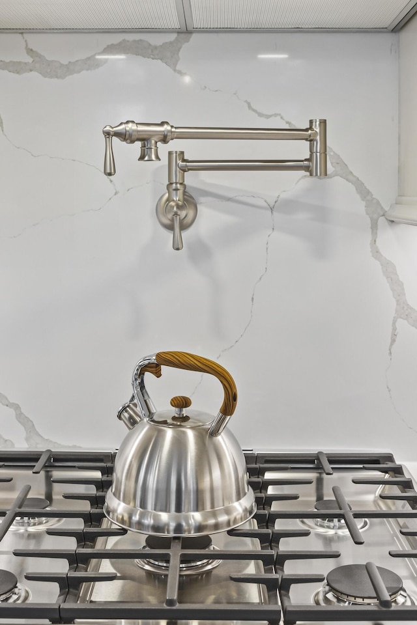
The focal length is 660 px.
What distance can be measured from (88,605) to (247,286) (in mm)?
702

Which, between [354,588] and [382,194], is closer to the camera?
[354,588]

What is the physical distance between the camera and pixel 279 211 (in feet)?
4.26

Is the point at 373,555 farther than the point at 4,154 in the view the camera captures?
No

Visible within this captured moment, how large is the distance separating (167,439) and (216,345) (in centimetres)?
41

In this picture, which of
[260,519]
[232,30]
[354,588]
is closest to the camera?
[354,588]

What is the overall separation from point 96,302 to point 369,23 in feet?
2.44

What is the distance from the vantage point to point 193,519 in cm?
90

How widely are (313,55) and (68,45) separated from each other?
48 centimetres

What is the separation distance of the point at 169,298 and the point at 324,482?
1.53 feet

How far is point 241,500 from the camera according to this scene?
0.96 meters

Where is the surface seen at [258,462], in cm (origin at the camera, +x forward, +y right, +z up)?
(124, 10, -28)

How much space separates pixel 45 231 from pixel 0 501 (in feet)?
1.71

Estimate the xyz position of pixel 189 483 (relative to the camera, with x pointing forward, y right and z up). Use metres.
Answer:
(0.91, -0.03, -0.24)

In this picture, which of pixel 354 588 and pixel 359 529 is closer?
pixel 354 588

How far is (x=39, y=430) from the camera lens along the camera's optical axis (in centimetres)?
136

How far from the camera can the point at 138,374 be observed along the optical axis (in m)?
1.03

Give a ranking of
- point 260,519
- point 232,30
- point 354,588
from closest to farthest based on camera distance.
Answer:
point 354,588 < point 260,519 < point 232,30

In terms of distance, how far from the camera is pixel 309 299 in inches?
52.1

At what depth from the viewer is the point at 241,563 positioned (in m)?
0.96

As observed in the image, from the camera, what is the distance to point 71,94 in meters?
1.28

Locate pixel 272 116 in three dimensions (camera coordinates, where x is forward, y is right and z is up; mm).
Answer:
(1273, 123, 380)

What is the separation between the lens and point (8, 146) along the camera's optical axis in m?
1.29
